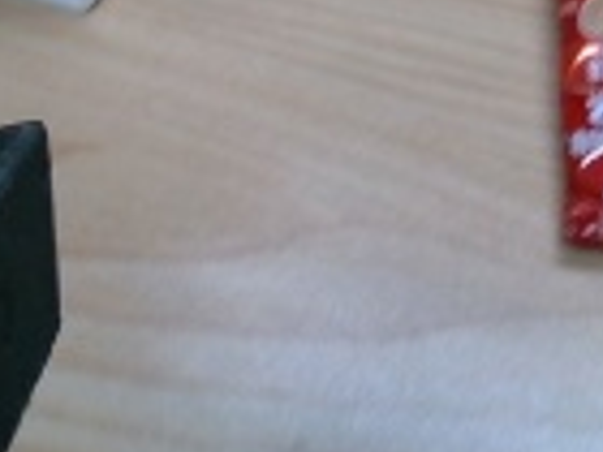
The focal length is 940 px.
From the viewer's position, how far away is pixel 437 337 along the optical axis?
0.164 m

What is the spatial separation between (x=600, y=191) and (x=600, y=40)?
0.036 m

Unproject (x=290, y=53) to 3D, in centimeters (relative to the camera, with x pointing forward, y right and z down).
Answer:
(20.0, -0.2, -3.7)

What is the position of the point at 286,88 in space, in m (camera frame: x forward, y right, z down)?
(0.195, -0.003, -0.029)

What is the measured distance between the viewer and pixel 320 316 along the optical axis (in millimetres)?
167

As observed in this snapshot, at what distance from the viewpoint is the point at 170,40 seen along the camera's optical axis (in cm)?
20.2

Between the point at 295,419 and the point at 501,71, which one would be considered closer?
the point at 295,419

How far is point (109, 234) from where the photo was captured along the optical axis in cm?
17.6

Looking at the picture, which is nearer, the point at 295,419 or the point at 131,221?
the point at 295,419

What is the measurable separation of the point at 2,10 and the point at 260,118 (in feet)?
0.222

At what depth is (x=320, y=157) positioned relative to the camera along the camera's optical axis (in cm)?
18.5

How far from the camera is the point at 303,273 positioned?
0.171 meters

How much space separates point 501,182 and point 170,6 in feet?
0.275

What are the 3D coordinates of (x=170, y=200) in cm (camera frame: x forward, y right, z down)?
(18.0, -2.5, -0.5)

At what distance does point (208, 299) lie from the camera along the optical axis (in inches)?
6.64

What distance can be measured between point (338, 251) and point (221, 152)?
0.105 ft

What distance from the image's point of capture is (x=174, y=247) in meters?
0.174

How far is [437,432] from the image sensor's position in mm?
155

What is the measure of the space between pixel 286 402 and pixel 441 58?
0.273ft
